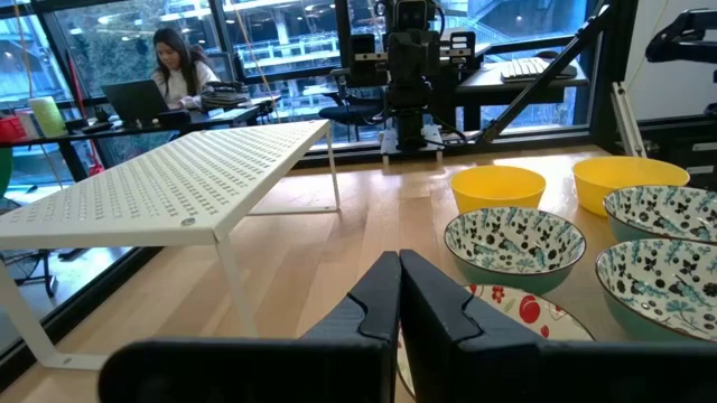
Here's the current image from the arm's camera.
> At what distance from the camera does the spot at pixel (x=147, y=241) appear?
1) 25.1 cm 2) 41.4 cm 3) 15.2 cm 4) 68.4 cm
1) 25.1 cm
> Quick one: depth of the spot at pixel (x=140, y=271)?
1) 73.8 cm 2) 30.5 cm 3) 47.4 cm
3) 47.4 cm
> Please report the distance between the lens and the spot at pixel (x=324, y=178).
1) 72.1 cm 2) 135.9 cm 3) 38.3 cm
1) 72.1 cm
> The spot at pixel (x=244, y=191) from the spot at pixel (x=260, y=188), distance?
1.5 cm
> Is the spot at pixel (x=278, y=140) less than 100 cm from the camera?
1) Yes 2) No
1) Yes
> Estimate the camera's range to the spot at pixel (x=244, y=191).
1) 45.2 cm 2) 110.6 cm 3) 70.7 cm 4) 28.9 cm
4) 28.9 cm
